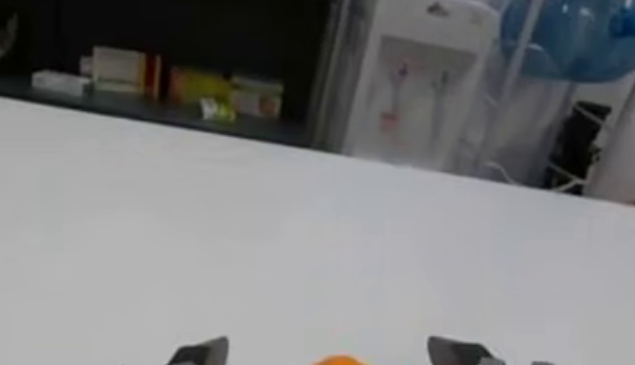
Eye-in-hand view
Input: Report the depth value at pixel x=98, y=242. Use cm. Digits only.
Output: 29.4
Input: Pixel x=93, y=333 from pixel x=146, y=227, distance? Use cm. Digits only.
Output: 9.5
Input: I wonder if pixel x=238, y=345 is further away from the camera than pixel x=537, y=83. Write 1 for yes and 0 for no.
Output: 0
Input: Where along the depth axis is pixel x=146, y=227, counting from the camera? Use cm. Digits only.
Output: 31.8
